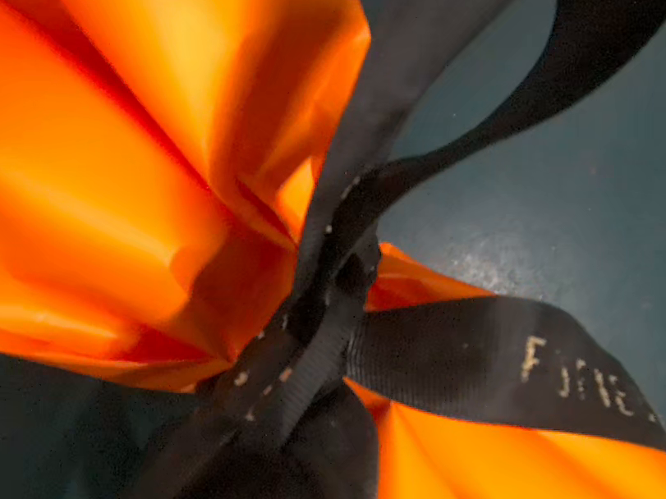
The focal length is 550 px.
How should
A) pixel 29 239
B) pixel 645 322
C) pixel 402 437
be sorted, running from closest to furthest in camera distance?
pixel 29 239 < pixel 402 437 < pixel 645 322

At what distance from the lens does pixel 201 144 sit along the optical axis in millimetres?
106

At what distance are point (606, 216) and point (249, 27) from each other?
0.16 m

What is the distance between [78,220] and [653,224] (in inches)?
8.14

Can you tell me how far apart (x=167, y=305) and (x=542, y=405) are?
8.1 cm

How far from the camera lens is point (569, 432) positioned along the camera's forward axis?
0.12 meters

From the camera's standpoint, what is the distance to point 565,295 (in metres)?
0.21

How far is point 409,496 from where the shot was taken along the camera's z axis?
119 mm

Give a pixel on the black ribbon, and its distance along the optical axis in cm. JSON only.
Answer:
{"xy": [350, 361], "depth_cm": 11.6}

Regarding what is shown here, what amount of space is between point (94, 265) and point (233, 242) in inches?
1.13

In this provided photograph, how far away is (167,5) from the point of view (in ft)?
0.32

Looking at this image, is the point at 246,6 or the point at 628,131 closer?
the point at 246,6

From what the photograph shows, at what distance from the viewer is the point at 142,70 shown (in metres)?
0.10

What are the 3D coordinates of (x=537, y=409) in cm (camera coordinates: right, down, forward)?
(4.3, 3.2, 11.8)

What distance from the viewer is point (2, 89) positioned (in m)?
0.09

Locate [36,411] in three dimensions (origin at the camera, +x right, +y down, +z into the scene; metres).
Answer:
(-0.087, 0.044, 0.149)

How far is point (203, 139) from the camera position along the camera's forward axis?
0.11 metres
